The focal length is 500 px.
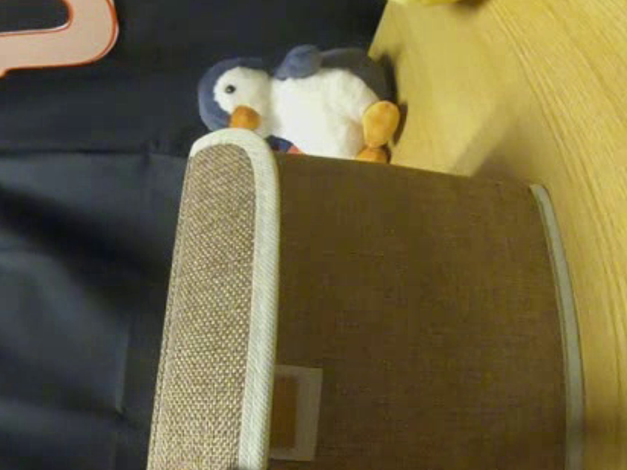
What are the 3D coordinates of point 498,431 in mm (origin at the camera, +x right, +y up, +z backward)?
(80, -90, -182)

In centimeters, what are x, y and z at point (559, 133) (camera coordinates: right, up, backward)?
(13.7, 6.5, -24.7)

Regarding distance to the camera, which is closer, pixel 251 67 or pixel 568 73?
pixel 568 73

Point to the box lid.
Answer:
(213, 311)

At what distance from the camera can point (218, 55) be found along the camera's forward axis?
2.545 ft

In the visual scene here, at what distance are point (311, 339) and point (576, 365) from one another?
0.420ft

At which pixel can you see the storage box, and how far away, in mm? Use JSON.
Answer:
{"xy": [411, 342], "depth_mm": 193}

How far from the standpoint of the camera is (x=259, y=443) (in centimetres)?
13.1

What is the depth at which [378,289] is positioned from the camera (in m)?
0.202

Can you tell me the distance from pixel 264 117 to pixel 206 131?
493 millimetres

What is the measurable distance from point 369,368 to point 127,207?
36.47 inches

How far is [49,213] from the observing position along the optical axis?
3.311 feet

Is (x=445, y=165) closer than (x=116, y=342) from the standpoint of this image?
Yes

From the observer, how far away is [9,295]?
90.9cm

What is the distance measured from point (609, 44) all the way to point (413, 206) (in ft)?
0.467

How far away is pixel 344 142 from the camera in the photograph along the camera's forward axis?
499 mm

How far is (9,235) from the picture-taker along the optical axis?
98.1 centimetres

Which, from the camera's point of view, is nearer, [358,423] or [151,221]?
[358,423]

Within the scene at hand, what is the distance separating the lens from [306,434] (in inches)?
6.57

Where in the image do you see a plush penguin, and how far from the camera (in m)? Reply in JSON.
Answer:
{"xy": [306, 105], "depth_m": 0.487}
